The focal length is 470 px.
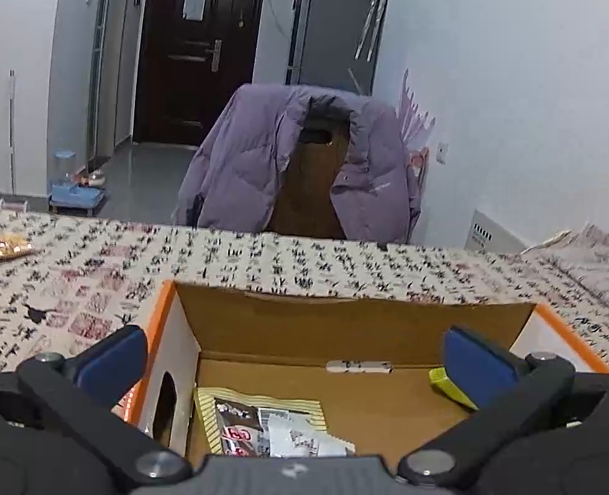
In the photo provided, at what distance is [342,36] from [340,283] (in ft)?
8.796

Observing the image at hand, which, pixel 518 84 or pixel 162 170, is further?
pixel 162 170

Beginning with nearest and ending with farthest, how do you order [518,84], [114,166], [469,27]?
[518,84] → [469,27] → [114,166]

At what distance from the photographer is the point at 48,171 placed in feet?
7.988

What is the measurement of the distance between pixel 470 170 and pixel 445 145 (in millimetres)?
261

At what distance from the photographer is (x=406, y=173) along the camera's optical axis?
4.027 feet

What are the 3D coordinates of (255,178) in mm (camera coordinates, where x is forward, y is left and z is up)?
(1138, 122, 171)

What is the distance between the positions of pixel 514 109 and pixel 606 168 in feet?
1.611

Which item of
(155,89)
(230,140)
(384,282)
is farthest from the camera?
(155,89)

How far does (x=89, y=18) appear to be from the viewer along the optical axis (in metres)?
2.677

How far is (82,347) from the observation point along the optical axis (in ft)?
1.153

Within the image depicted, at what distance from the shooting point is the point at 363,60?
2.892 m

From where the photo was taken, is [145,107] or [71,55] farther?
[145,107]

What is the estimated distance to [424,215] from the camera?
6.730 ft

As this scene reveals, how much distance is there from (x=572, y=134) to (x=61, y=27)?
2.605 meters

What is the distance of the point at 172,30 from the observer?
161.92 inches

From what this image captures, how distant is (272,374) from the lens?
367 millimetres

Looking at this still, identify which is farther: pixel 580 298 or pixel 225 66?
pixel 225 66

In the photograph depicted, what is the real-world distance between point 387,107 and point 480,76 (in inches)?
26.16

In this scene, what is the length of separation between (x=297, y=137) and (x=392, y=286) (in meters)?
0.670

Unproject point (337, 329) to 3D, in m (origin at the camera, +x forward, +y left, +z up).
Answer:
(0.375, -0.027, -0.067)

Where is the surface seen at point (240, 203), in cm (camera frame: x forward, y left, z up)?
(114.9, 16.0, 10.8)

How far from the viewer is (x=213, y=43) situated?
424.0 centimetres
